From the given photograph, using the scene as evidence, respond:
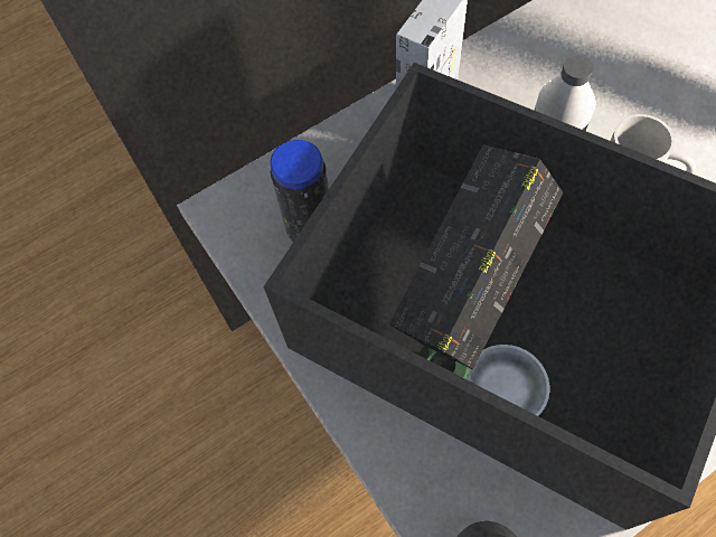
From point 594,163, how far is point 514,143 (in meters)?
0.09

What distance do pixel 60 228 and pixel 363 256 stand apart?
127.6 cm

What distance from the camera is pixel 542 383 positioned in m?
0.76

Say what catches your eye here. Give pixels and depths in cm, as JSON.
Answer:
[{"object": "jar", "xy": [298, 182], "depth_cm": 73.9}, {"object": "bowl", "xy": [512, 376], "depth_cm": 78.0}, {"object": "box", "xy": [478, 254], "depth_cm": 69.1}]

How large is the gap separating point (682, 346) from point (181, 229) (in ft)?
2.77

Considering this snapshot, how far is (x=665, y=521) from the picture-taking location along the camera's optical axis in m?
1.49

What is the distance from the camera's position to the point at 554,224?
2.833 ft

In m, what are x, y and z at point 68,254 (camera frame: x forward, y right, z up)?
(1.828, -0.739, 0.036)

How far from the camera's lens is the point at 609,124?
0.93 meters

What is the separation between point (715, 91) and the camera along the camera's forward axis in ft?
3.09

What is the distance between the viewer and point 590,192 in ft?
2.56

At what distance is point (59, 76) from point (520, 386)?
5.948 ft

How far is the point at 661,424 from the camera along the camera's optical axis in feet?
2.41

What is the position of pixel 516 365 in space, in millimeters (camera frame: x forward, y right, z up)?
(783, 173, -106)

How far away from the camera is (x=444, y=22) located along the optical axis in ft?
2.52

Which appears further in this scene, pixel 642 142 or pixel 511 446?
pixel 642 142

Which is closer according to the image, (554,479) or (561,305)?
(554,479)
